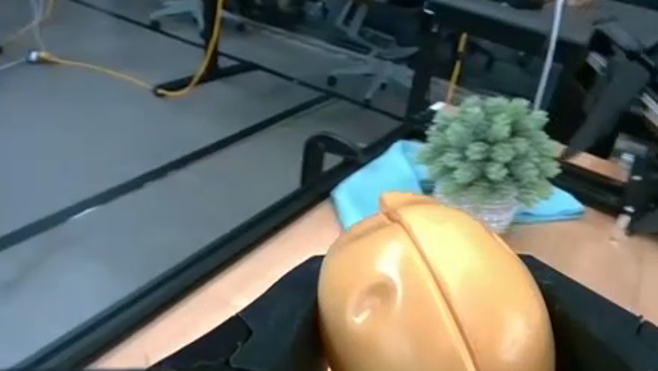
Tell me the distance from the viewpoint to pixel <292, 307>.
3.1 inches.
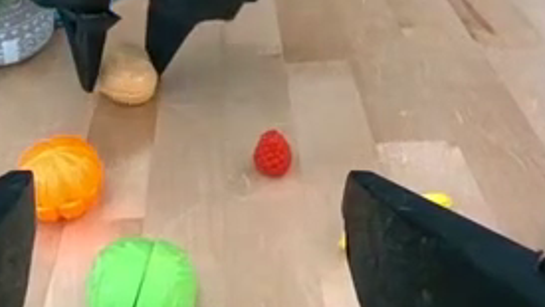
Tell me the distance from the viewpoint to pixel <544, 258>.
3.3 inches.
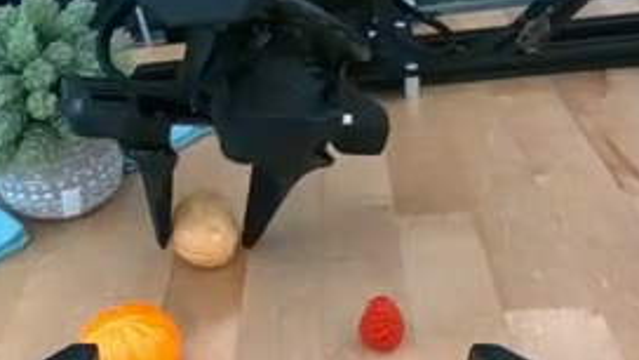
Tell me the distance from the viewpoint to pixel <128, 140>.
15.5 inches.
